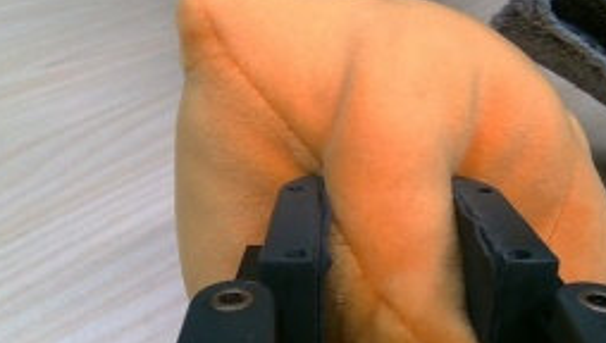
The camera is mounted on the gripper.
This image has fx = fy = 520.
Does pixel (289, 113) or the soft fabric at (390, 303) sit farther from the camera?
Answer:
pixel (289, 113)
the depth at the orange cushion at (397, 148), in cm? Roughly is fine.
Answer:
10
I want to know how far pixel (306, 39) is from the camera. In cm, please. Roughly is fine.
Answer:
12
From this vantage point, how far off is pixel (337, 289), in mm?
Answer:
92
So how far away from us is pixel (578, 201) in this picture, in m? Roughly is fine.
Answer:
0.12
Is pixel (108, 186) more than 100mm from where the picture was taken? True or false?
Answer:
True.
